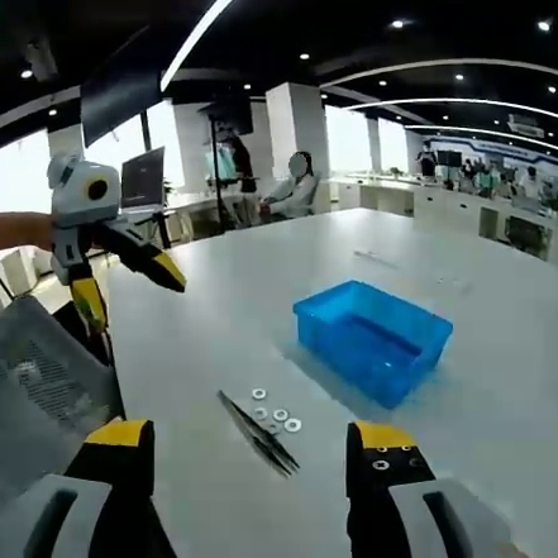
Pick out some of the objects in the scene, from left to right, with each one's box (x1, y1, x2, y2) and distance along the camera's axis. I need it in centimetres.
- black computer monitor: [121, 147, 164, 209], 90.5 cm
- black computer monitor: [199, 99, 253, 142], 167.4 cm
- metal tweezers: [218, 390, 300, 476], 21.6 cm
- metal washer: [283, 418, 301, 433], 23.0 cm
- blue plastic bin: [294, 281, 453, 409], 31.4 cm
- black computer monitor: [437, 151, 462, 167], 338.2 cm

